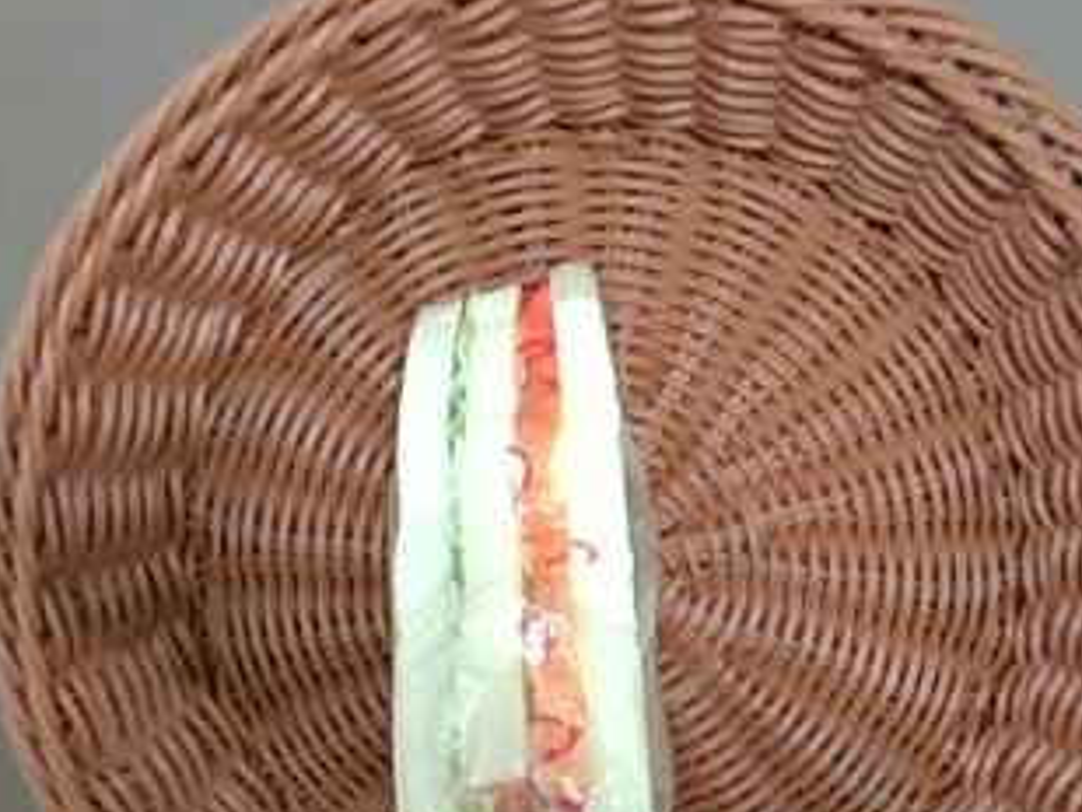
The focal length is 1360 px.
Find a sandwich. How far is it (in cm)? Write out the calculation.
Location: (530, 589)
Opposite edges: (394, 602), (648, 579)
Size in the image = √((648 − 394)² + (602 − 579)²) = 255 px
Real size ≈ 5.1 cm
Depth = focal length × real size / size in the image = 1360 × 5.1 / 255 = 27.2 cm
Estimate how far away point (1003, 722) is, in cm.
35.1
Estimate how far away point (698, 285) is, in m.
0.345
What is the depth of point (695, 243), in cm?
34.4
